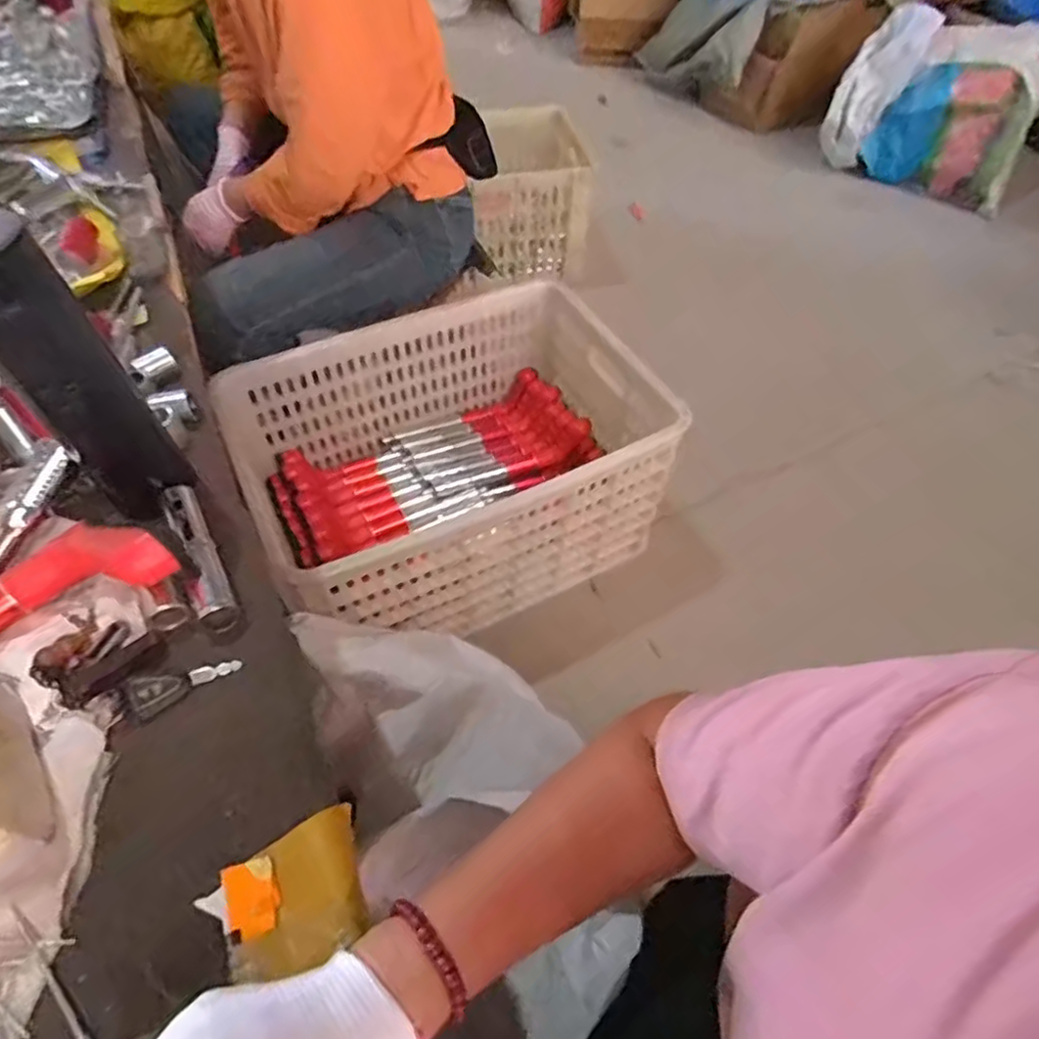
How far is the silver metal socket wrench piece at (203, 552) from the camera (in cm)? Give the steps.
Endpoints: (169, 487), (225, 634)
Physical size ≈ 11.5 cm
Apparent size = √((225 − 169)² + (634 − 487)²) = 157 px
Focal length ≈ 620 px
Depth = focal length × physical size / apparent size = 620 × 11.5 / 157 = 45.4 cm
